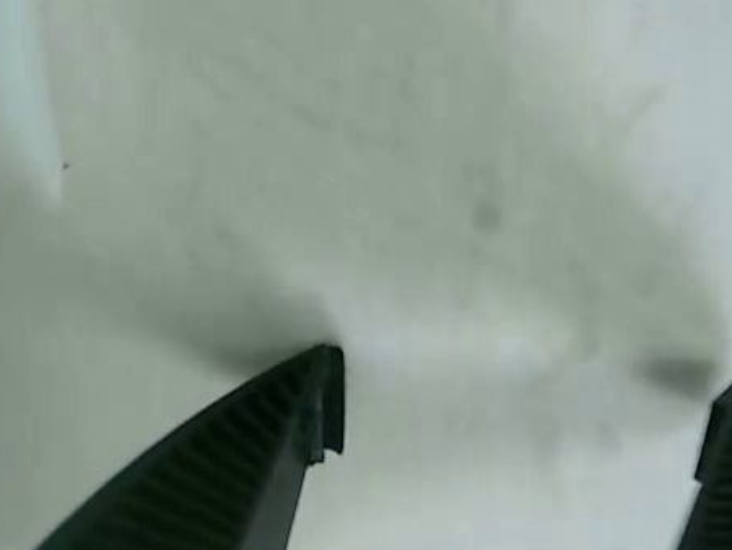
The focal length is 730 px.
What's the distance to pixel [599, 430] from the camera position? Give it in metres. 0.127
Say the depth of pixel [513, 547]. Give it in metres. 0.138
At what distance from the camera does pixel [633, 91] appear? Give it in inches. 4.1
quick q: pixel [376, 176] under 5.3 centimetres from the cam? no
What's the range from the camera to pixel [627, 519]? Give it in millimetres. 134
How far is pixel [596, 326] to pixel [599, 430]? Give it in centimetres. 2.0
